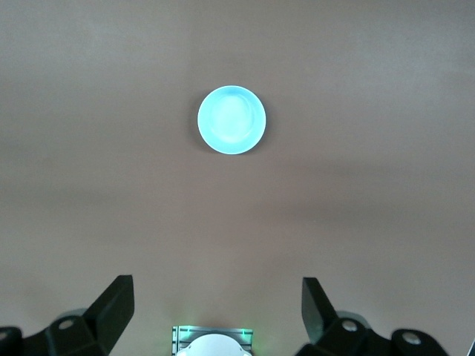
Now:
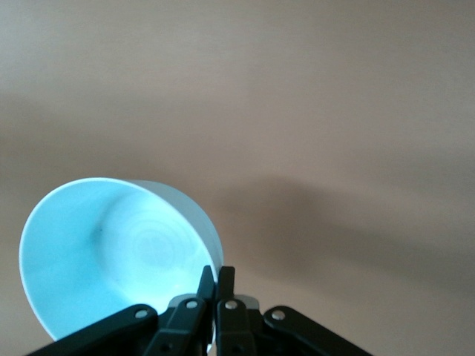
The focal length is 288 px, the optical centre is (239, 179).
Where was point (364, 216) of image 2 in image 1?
[266, 92]
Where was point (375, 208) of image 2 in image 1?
[271, 86]
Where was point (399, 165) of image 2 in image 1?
[278, 59]
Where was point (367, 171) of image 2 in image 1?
[263, 65]
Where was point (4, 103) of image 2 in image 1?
out of view
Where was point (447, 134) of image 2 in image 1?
[297, 39]
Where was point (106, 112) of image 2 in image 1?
[91, 50]
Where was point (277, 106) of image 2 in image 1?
[209, 33]
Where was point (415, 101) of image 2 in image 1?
[279, 23]
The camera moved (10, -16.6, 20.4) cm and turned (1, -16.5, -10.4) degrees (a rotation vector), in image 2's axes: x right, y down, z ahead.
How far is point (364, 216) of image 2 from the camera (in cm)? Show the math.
Match in image 1: (266, 92)
Lens distortion: small
Without the rotation = (266, 92) rotated by (-1, 16.5, 10.4) degrees = (370, 105)
Shift in y = 105 − 216 = -111 px
Pixels from centre = 105 − 179 = -74 px
Depth = (focal length × move down − pixels from centre × move ahead) / shift = (288 × (-16.6) − (-74) × 20.4) / (-111) = (-4780.8 − (-1509.6)) / (-111) = -3271.2 / (-111) = 29.5 cm
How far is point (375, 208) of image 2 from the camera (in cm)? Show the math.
Match in image 1: (271, 86)
Lens distortion: small
Without the rotation = (271, 86) rotated by (-1, 16.5, 10.4) degrees = (377, 100)
Shift in y = 100 − 208 = -108 px
Pixels from centre = 100 − 179 = -79 px
Depth = (focal length × move down − pixels from centre × move ahead) / shift = (288 × (-16.6) − (-79) × 20.4) / (-108) = (-4780.8 − (-1611.6)) / (-108) = -3169.2 / (-108) = 29.3 cm
